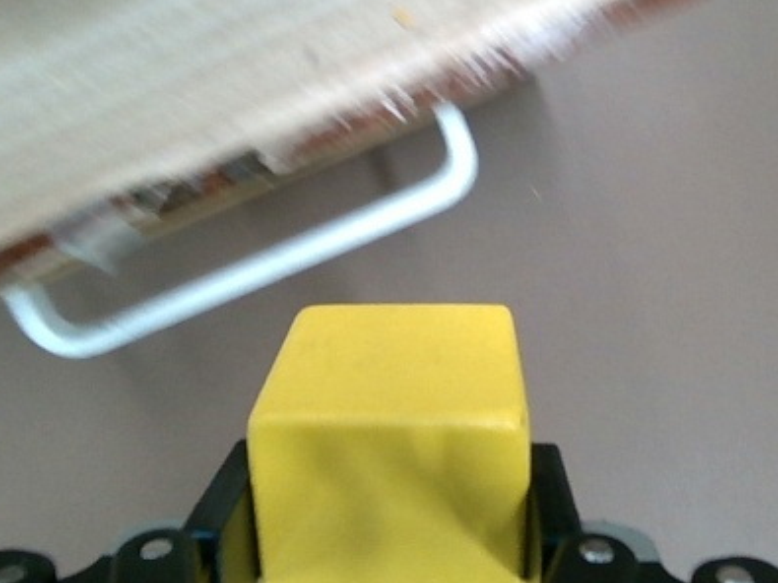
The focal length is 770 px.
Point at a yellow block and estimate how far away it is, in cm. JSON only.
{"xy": [389, 422], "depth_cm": 13.0}
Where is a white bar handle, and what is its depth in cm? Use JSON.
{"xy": [77, 341], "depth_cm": 31.5}
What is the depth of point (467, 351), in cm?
15.7
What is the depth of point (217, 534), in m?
0.122
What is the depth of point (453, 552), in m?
0.135
